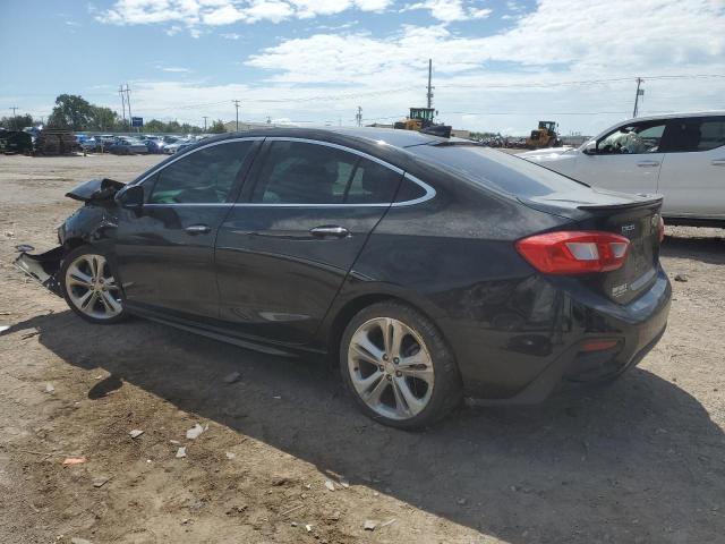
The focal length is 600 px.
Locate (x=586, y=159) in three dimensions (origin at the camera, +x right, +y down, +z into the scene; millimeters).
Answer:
(3366, -1696, 8977)

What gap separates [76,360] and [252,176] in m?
1.84

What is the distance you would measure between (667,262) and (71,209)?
10.5 m

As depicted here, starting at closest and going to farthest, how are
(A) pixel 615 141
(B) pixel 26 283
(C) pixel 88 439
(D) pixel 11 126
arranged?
(C) pixel 88 439 → (B) pixel 26 283 → (A) pixel 615 141 → (D) pixel 11 126

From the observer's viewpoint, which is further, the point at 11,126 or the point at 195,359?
the point at 11,126

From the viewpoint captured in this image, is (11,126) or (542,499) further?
(11,126)

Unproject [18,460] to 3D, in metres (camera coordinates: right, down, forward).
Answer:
(-1.70, 0.93, 2.95)

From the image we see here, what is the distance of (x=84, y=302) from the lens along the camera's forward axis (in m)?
4.92

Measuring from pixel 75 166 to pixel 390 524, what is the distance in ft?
97.6

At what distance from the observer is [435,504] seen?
104 inches

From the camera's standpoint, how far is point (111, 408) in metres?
3.50

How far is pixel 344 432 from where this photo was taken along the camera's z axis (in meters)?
3.25

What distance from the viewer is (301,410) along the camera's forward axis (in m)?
3.50

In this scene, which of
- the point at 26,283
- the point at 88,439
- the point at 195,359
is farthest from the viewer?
the point at 26,283

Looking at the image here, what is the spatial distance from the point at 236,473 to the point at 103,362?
1799 mm

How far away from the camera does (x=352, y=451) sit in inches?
120

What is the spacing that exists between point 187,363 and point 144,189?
1.31m

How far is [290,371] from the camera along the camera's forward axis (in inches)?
160

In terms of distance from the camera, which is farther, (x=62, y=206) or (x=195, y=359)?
(x=62, y=206)

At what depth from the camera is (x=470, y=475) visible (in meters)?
2.86

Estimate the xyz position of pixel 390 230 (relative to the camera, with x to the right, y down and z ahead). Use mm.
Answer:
(143, -214, 3082)

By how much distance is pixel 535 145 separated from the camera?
1993 inches

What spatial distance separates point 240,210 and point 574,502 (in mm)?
2450
